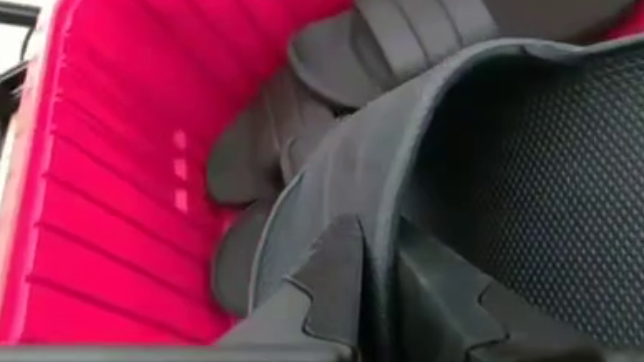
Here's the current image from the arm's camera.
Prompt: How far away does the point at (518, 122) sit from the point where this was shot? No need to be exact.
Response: 14 cm

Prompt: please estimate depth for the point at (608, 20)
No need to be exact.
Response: 41 cm

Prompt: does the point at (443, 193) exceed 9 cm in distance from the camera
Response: Yes

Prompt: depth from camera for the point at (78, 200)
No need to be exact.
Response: 33 cm

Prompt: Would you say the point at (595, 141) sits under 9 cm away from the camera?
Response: No

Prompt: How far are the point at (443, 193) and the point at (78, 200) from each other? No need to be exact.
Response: 25 cm

